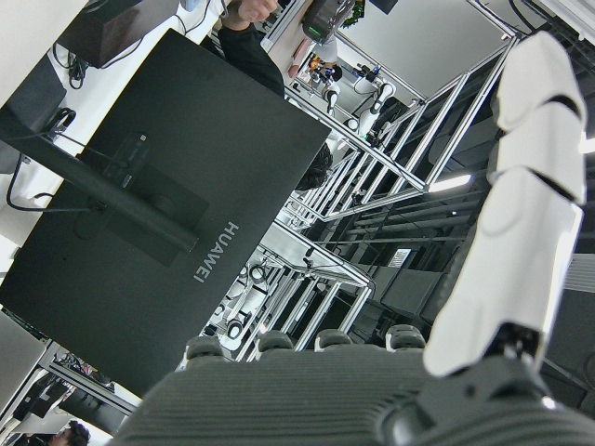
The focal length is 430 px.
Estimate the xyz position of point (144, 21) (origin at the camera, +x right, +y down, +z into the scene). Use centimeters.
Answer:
(-24.2, -32.0, 67.5)

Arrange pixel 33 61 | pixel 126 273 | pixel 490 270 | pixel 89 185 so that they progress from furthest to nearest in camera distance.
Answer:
1. pixel 126 273
2. pixel 89 185
3. pixel 33 61
4. pixel 490 270

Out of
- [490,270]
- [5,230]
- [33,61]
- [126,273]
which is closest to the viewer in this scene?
[490,270]

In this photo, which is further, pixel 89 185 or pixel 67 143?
pixel 67 143

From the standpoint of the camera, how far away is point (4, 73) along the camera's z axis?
17.55 inches

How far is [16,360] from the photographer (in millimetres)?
747

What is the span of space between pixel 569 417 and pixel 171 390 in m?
0.069

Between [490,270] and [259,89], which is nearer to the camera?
[490,270]

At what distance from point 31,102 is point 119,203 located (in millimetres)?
190

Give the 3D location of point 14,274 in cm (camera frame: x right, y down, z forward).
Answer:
(-46.0, 7.9, 69.4)

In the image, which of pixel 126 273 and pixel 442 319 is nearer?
pixel 442 319

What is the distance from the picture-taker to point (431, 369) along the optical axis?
79mm

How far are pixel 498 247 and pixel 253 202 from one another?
614mm

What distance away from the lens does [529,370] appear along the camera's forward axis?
0.068 metres

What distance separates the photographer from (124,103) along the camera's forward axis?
689mm

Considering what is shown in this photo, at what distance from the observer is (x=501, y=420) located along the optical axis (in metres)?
0.063

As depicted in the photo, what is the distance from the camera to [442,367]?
78mm

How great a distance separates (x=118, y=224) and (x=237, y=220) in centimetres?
18.7

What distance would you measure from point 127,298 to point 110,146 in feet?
0.798

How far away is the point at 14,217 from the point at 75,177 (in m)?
0.312

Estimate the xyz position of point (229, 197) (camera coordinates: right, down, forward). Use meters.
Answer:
(-0.110, -0.045, 0.681)

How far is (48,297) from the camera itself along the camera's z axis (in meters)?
0.692

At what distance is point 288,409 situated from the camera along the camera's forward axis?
0.255ft
